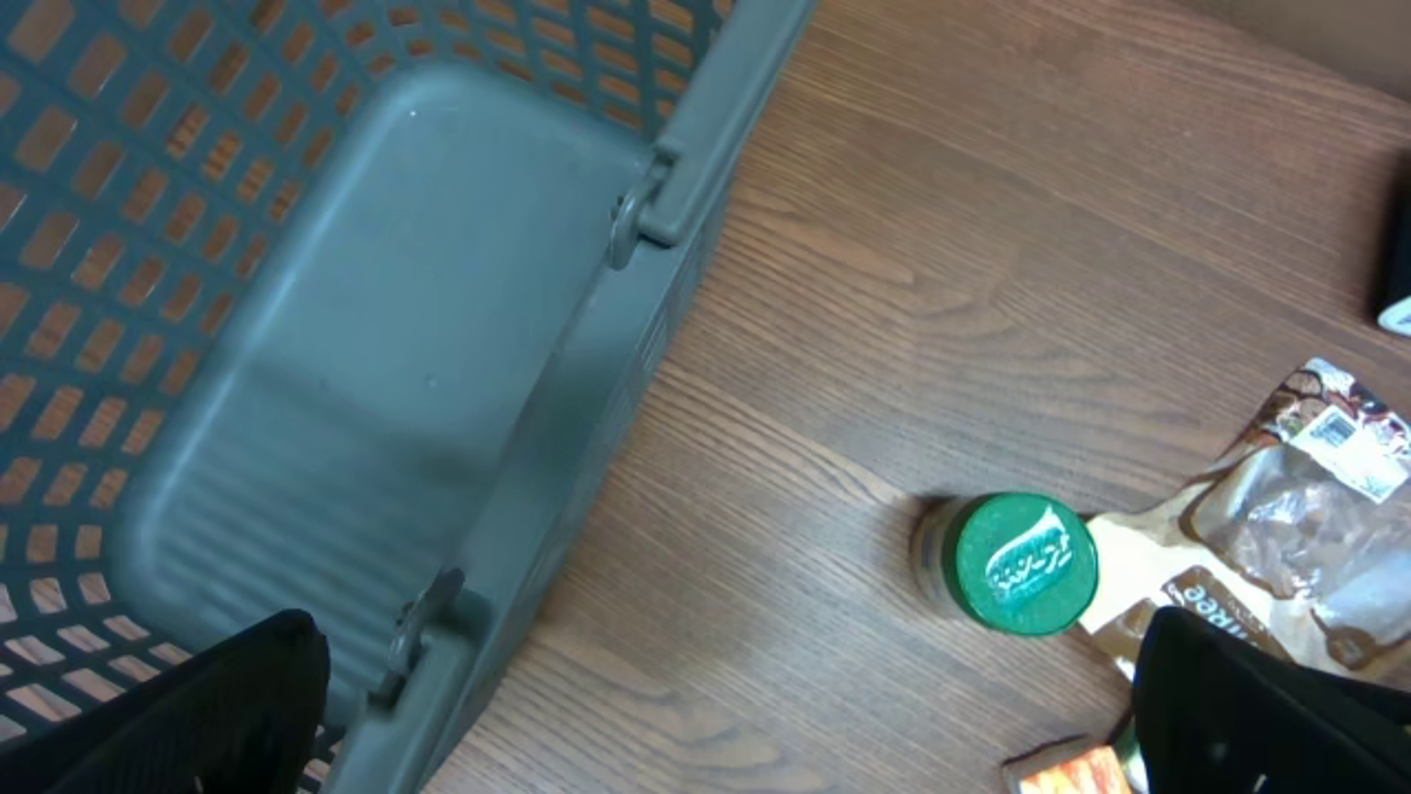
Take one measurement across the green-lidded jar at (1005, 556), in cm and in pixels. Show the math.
True size ≈ 6.1 cm
Edge pixels: (1005, 495), (1005, 631)
Size in pixels = 631 - 495 = 136 px
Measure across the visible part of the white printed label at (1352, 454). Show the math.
True size ≈ 2.8 cm
Edge pixels: (1337, 475), (1369, 433)
Size in pixels = √((1369 - 1337)² + (475 - 433)²) = 53 px
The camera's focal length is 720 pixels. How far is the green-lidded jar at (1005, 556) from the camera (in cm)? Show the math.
Depth = focal length · true size / size in pixels = 720 · 6.1 / 136 = 32.3 cm
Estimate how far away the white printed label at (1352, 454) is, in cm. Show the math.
Depth = focal length · true size / size in pixels = 720 · 2.8 / 53 = 38.0 cm
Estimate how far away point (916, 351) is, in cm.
43.1
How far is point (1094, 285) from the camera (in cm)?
43.6
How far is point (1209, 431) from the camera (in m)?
0.418
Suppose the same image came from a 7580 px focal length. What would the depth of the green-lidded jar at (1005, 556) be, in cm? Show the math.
Depth = focal length · true size / size in pixels = 7580 · 6.1 / 136 = 340.0 cm
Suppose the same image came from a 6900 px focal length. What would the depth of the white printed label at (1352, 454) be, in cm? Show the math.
Depth = focal length · true size / size in pixels = 6900 · 2.8 / 53 = 364.5 cm
